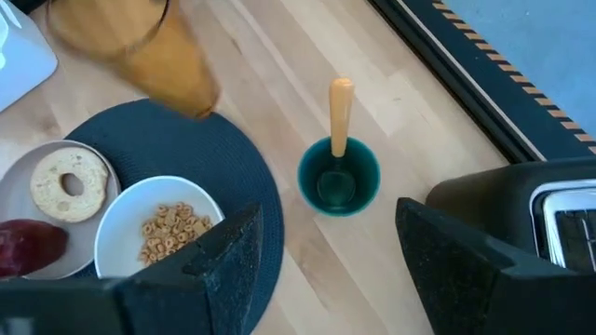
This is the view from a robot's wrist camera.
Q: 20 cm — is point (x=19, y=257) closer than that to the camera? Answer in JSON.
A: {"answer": false}
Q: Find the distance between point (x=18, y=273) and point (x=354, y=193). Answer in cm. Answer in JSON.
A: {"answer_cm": 40.0}
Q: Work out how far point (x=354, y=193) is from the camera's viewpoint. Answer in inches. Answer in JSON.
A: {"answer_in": 14.2}
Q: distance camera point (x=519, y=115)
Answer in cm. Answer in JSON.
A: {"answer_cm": 38.1}
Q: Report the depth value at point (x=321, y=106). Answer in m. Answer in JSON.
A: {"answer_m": 0.411}
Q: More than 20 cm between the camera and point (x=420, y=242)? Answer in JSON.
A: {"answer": false}
